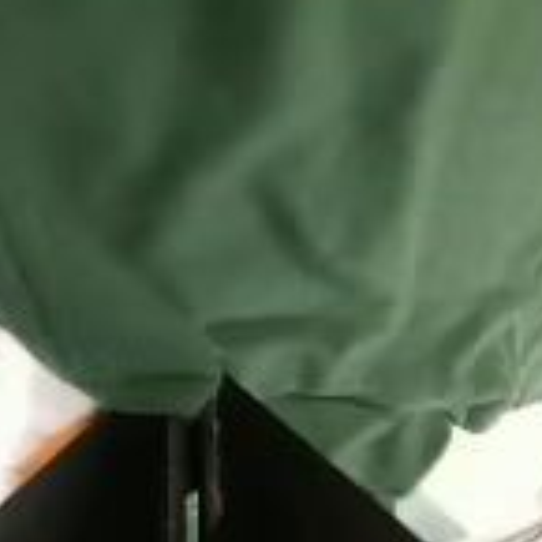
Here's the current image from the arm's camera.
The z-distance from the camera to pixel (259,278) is 8.2 in.
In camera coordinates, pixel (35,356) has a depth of 6.5 in.
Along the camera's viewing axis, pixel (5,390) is 6.5 in out.
